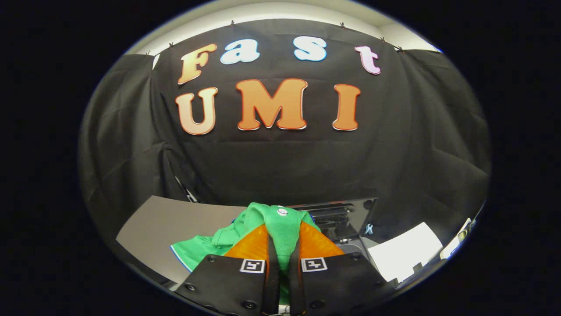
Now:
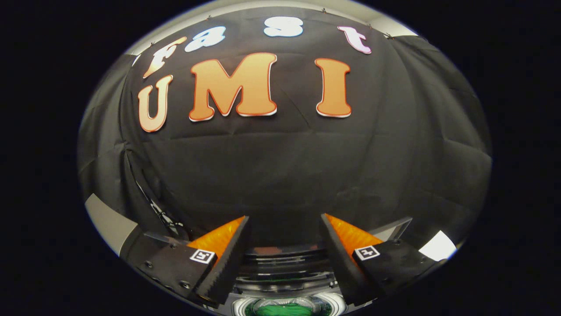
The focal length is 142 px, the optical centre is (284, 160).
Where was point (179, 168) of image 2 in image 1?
[223, 165]
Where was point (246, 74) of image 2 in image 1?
[284, 97]
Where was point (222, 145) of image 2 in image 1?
[264, 148]
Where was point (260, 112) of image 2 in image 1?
[295, 127]
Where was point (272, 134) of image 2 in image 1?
[301, 142]
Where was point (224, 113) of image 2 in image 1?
[268, 126]
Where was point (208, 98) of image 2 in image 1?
[255, 114]
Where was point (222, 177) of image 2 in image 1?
[262, 172]
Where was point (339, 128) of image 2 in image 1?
[347, 138]
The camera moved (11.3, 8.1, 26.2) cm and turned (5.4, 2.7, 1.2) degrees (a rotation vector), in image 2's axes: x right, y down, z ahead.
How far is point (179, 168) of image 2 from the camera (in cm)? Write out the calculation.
Match in image 1: (223, 165)
Lens distortion: too large to triangulate
Estimated depth ≈ 59.7 cm
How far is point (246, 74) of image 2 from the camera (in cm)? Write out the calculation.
Match in image 1: (284, 97)
Lens distortion: too large to triangulate
Estimated depth ≈ 48.3 cm
